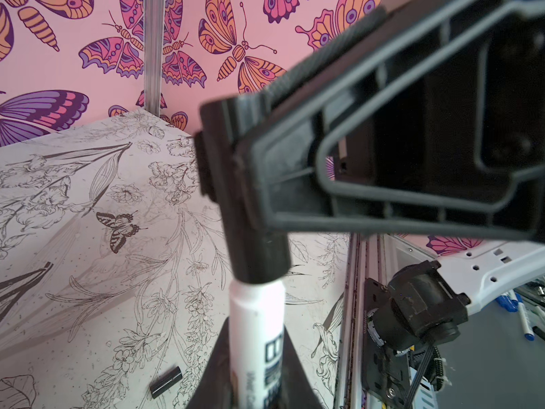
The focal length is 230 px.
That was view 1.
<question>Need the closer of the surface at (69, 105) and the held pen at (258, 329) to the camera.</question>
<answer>The held pen at (258, 329) is nearer.</answer>
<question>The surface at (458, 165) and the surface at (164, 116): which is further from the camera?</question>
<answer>The farther one is the surface at (164, 116).</answer>
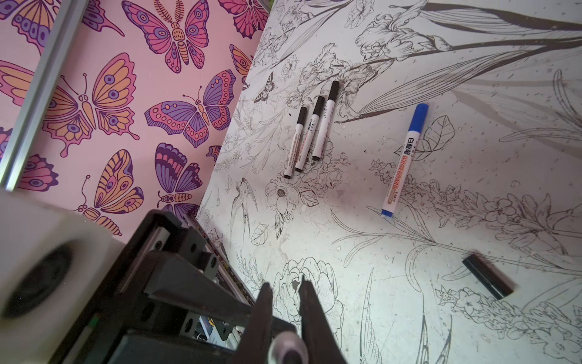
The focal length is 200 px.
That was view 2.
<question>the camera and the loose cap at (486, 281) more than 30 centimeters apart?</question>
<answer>no</answer>
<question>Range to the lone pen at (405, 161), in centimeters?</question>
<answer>Approximately 24.7 centimeters.</answer>
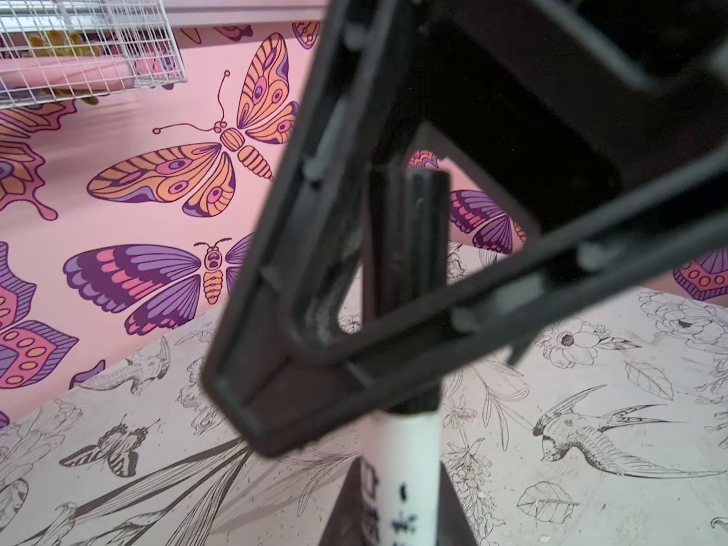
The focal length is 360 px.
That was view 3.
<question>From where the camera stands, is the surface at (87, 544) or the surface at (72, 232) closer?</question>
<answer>The surface at (87, 544), it seems.</answer>
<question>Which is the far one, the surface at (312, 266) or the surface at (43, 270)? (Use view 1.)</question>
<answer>The surface at (312, 266) is farther.</answer>
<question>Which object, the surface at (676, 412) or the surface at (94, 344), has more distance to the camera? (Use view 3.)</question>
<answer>the surface at (94, 344)</answer>
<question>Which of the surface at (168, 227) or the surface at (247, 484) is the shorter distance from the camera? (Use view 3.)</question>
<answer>Closer: the surface at (247, 484)</answer>
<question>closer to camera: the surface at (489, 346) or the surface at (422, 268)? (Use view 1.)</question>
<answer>Going with the surface at (422, 268).</answer>
